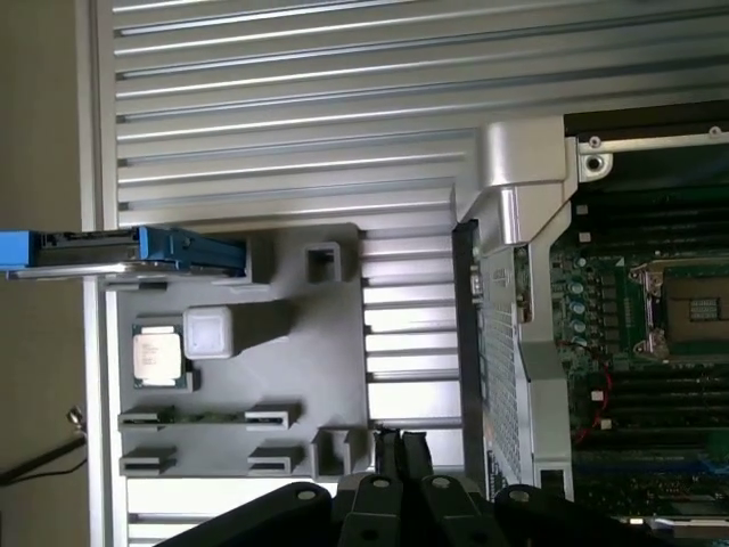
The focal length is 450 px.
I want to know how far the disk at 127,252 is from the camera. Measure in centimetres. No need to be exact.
approx. 23 cm

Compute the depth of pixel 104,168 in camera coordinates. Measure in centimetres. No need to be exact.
approx. 41 cm

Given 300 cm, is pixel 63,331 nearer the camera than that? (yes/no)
yes

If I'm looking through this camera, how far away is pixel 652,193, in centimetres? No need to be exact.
approx. 33 cm

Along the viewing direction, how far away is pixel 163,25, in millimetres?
approx. 405 mm

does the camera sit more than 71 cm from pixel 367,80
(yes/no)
no

